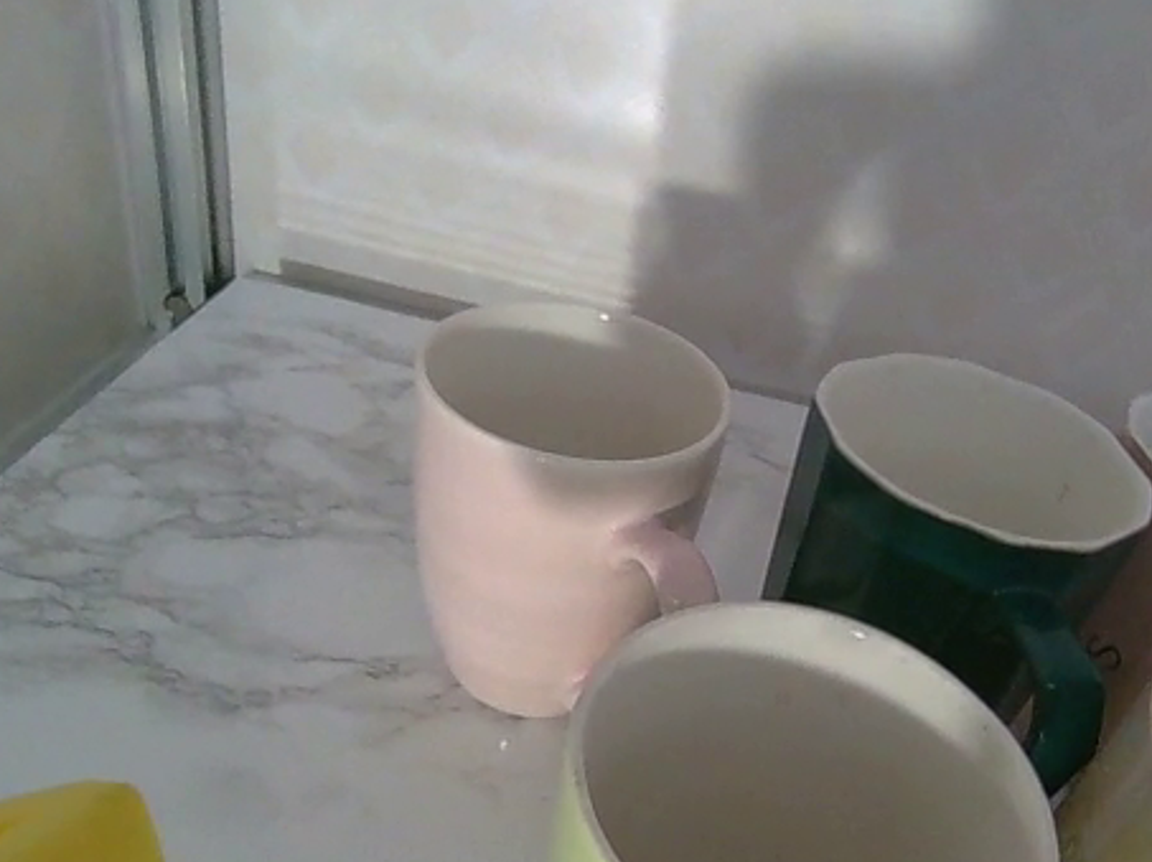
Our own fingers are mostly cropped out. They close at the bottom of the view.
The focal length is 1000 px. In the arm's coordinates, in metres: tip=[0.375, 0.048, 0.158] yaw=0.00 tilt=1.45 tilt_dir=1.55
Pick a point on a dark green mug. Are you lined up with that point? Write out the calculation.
Dark green mug: at (1023, 499)
Where the gripper would land if it went straight down: below the image
Error right in the image ≈ 0.106 m
Error up in the image ≈ 0.160 m
Image right, in the arm's axes = (cos(yaw), sin(yaw)) = (cos(0.00), sin(0.00)) = (1.000, 0.000)
Image up, in the arm's axes = (-sin(yaw), cos(yaw)) = (0.000, 1.000)
Move = error right × image right + error up × image up = 0.106 × (1.000, 0.000) + 0.160 × (0.000, 1.000) = (0.106, 0.160) m
Target = tip + move = (0.375, 0.048) + (0.106, 0.160) = (0.481, 0.208) m
Distance to move = √(0.106² + 0.160²) = 0.192 m
Lined up (within 0.02 m)? 0.192 ≥ 0.02, so no
